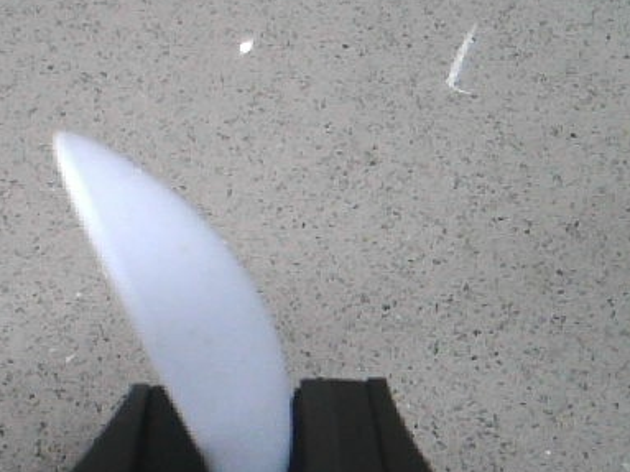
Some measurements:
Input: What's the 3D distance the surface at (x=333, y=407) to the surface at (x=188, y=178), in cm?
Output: 26.8 centimetres.
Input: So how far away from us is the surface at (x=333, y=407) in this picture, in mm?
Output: 108 millimetres.
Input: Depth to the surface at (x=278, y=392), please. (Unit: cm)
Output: 10.4 centimetres.
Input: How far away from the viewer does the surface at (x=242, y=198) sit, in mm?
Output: 363 millimetres.
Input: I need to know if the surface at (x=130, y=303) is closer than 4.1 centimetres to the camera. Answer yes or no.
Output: No.
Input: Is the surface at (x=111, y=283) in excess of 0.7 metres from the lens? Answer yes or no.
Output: No.
